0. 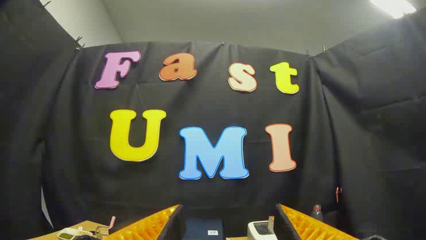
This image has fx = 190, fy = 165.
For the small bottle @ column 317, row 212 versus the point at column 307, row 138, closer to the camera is the small bottle @ column 317, row 212.
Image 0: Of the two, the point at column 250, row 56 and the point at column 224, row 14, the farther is the point at column 224, row 14.
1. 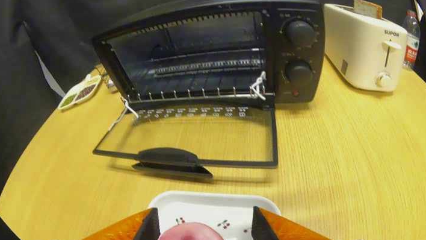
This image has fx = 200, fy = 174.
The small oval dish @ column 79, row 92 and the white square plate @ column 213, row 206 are 2.0 feet apart.
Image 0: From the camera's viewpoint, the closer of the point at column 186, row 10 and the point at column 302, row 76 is the point at column 302, row 76.
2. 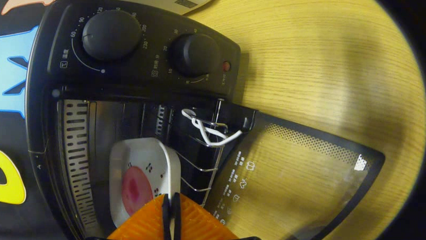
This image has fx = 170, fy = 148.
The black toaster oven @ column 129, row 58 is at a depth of 0.3 feet.
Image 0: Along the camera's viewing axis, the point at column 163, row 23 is 9.1 feet out.
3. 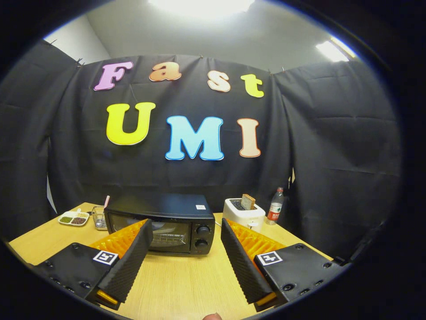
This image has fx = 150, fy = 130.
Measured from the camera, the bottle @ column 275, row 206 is 2.0 feet away.
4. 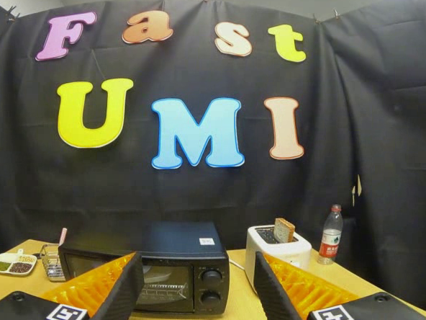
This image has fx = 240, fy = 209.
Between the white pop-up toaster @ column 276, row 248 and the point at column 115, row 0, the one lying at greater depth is the point at column 115, row 0.
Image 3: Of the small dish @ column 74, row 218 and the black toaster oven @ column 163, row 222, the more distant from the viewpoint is the small dish.
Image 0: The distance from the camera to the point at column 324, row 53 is 3.7 feet.
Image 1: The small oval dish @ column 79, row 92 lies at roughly 1.8 feet from the camera.
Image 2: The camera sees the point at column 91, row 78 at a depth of 0.3 feet.
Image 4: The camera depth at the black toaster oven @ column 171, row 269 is 1.2 feet.
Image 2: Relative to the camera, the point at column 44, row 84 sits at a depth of 0.2 feet.
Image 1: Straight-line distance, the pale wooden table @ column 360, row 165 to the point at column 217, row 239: 0.7 feet.
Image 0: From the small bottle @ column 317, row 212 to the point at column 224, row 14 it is 9.7 feet.
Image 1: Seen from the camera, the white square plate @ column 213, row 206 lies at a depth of 0.7 feet.
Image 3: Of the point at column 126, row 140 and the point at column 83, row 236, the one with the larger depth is the point at column 126, row 140.
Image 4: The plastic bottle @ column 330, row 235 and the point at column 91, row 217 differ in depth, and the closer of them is the plastic bottle @ column 330, row 235.
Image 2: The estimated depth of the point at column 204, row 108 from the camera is 0.5 feet.
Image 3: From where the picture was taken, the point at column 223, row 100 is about 3.3 feet away.
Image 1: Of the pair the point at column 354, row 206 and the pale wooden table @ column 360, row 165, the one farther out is the pale wooden table @ column 360, row 165.
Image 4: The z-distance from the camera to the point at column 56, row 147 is 2.8 feet.
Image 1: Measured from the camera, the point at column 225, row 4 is 0.7 feet away.
